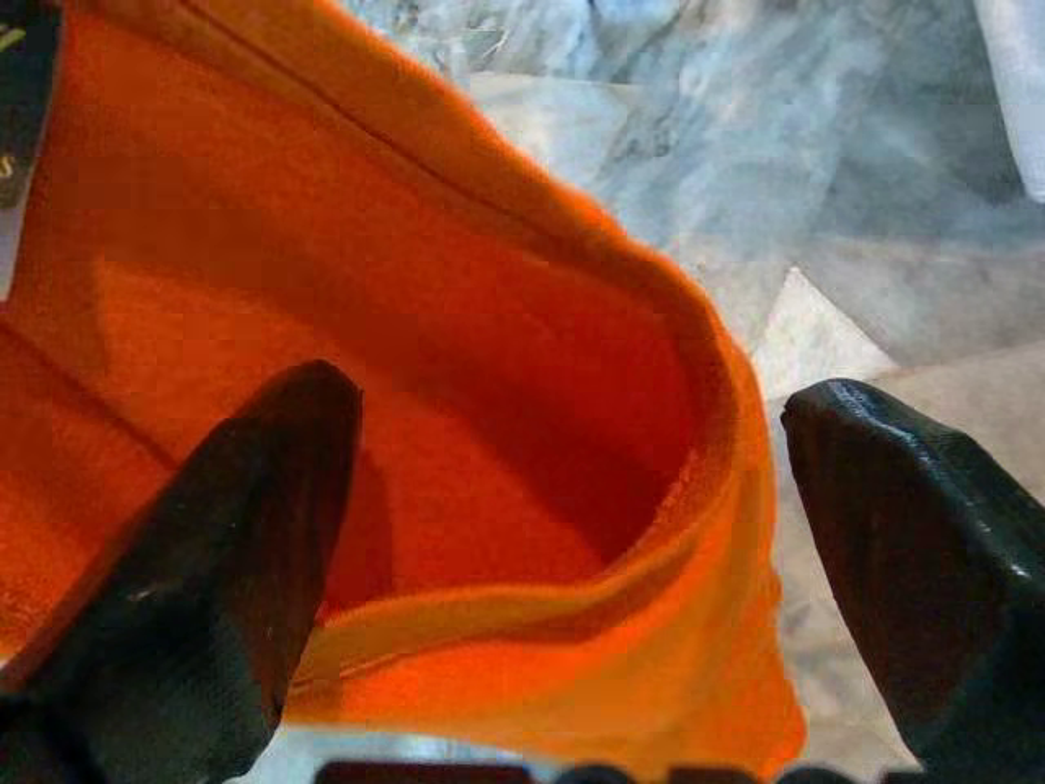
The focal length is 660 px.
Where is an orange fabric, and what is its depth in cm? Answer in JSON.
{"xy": [266, 196], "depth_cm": 9.9}
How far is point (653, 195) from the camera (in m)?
0.860
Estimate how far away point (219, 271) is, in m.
0.104
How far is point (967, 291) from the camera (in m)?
0.672
